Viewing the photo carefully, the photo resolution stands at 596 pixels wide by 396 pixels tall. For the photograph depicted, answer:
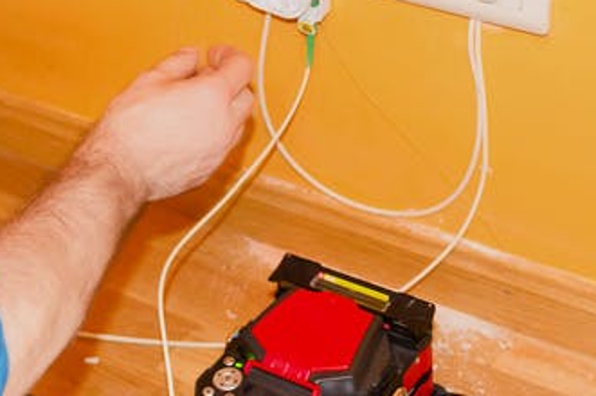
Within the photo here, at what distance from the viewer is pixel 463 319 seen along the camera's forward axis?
3.42 ft

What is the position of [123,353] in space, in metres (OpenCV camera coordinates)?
(-0.15, 0.13, 1.05)

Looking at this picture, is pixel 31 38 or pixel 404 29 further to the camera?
pixel 31 38

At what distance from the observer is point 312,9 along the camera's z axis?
0.98 meters

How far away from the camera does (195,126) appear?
33.4 inches

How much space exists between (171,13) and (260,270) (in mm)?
246

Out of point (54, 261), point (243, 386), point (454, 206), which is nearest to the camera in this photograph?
point (54, 261)

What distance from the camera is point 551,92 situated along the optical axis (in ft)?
3.00

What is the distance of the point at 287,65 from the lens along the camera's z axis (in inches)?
41.2

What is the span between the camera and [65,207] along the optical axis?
0.77 meters

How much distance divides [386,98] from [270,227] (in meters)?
0.20

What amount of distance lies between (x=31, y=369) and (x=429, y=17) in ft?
1.41

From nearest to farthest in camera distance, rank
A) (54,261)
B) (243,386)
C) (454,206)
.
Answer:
(54,261) → (243,386) → (454,206)

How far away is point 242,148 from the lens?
113cm

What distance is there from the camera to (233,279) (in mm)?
1111

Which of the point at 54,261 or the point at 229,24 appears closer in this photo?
the point at 54,261

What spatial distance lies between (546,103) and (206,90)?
10.3 inches

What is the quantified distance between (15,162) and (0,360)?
67 cm

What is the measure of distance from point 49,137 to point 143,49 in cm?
18

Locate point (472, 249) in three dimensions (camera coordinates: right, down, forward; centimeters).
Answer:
(15, 4, 104)

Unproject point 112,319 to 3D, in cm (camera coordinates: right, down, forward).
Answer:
(-16, 11, 108)

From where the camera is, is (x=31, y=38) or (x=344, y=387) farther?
(x=31, y=38)

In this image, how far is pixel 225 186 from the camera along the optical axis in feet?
3.78
